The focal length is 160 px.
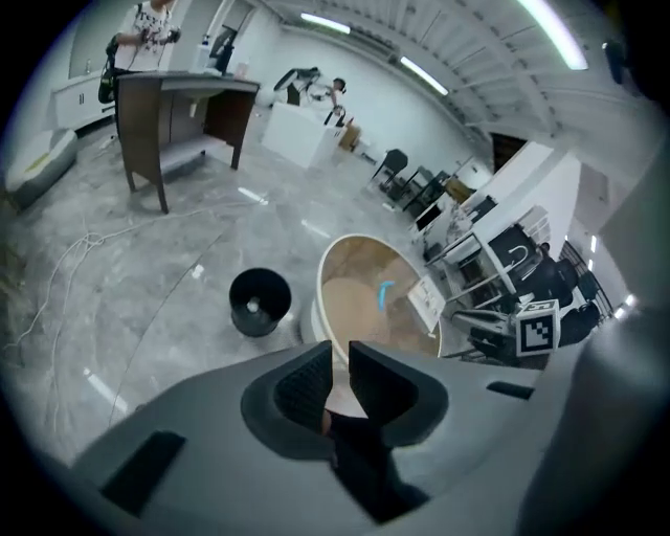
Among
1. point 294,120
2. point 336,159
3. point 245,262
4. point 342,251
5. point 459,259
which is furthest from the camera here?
point 336,159

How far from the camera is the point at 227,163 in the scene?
1098 millimetres

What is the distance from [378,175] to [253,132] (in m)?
2.787

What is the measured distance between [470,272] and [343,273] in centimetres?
198.6

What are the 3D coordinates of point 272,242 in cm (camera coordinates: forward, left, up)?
(93.7, 40.0, 14.7)

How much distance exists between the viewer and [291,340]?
69.4cm

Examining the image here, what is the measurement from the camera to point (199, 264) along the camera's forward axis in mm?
636

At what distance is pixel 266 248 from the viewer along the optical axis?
35.15 inches

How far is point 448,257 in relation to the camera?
1855 millimetres

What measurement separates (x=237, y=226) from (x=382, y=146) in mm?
4644

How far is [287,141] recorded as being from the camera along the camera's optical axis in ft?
4.960

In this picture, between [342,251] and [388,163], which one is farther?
[388,163]

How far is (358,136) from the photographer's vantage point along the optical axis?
3.535 metres

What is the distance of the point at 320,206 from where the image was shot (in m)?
1.420

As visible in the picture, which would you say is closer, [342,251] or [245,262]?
[342,251]

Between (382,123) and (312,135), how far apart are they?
3.332 meters

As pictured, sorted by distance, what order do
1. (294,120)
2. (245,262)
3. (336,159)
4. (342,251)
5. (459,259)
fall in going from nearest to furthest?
(342,251), (245,262), (294,120), (459,259), (336,159)

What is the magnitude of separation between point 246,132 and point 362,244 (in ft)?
7.778

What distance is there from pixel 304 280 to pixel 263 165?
4.199 ft

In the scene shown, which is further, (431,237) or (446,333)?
(431,237)

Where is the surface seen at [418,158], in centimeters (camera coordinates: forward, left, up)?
(375.8, -234.9, 311.1)

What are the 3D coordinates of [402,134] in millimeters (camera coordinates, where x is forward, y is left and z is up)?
(3376, -1780, 3579)

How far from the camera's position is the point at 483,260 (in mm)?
1262
